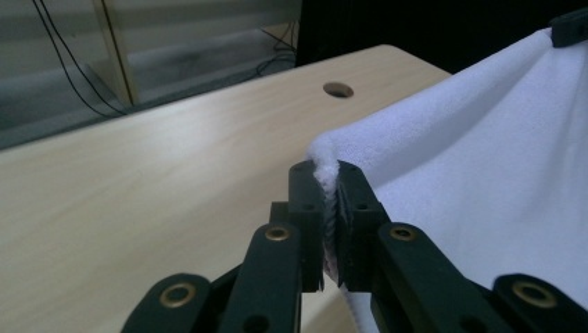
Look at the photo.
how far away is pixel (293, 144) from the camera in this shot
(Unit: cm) It's 36.3 cm away.
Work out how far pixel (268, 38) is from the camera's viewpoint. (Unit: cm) Looks like 218.3 cm.
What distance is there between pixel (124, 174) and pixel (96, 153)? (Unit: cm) About 4.5 cm, straight-line.
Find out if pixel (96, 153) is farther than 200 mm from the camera yes
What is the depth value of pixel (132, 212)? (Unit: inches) 10.6 in from the camera.
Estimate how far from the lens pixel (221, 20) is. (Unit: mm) Its depth is about 1516 mm.
